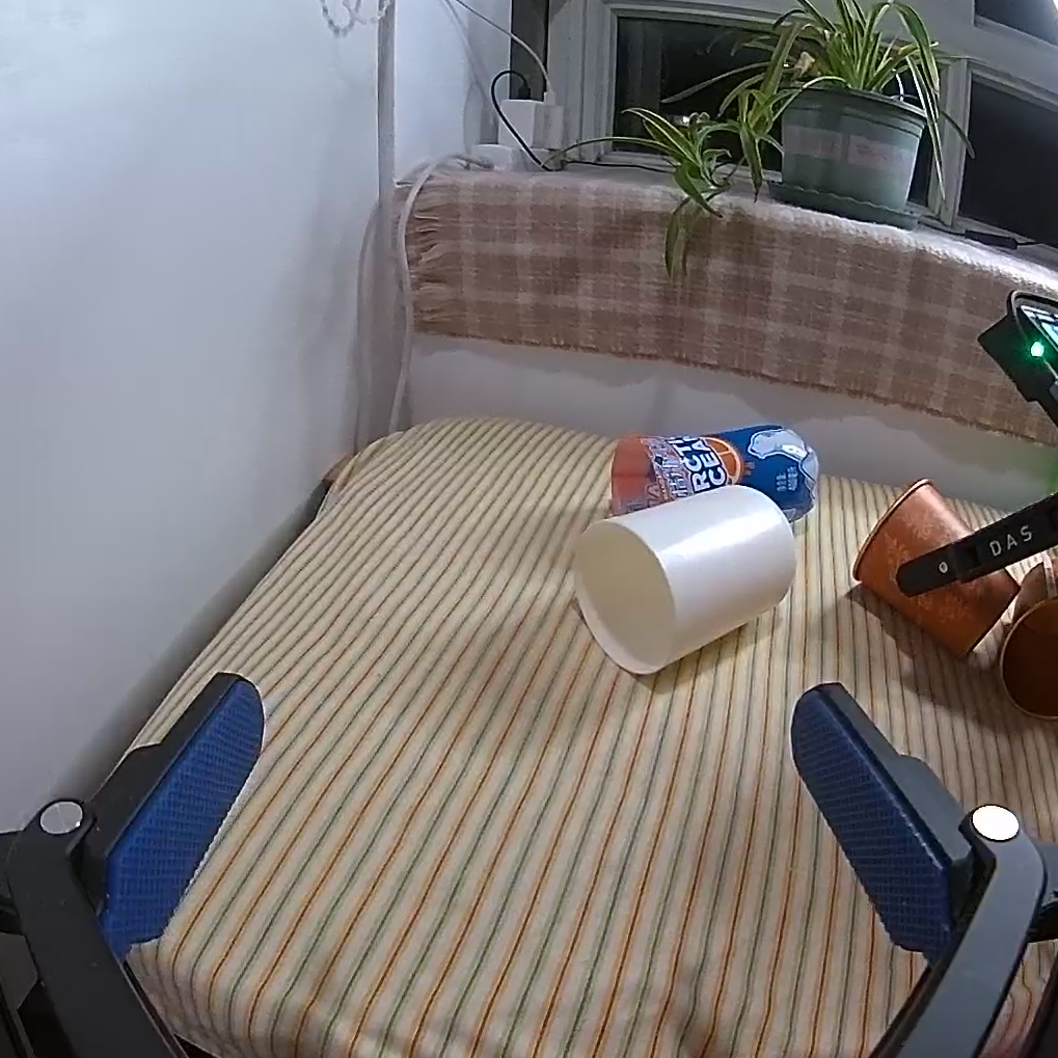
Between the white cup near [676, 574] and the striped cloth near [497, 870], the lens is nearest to the striped cloth.
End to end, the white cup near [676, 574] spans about 11.4 centimetres.
